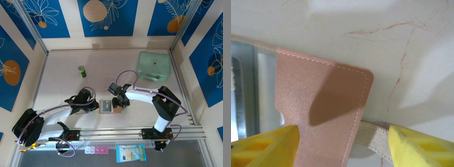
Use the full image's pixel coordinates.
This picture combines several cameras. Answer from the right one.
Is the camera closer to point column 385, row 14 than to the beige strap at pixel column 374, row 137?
Yes.
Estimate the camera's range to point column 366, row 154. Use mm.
Close to 114 millimetres.
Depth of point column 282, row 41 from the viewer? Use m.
Its depth is about 0.084 metres.
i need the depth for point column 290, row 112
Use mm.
About 94 millimetres.
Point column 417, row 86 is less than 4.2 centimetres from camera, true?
No.
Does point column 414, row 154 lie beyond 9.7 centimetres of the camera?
No.
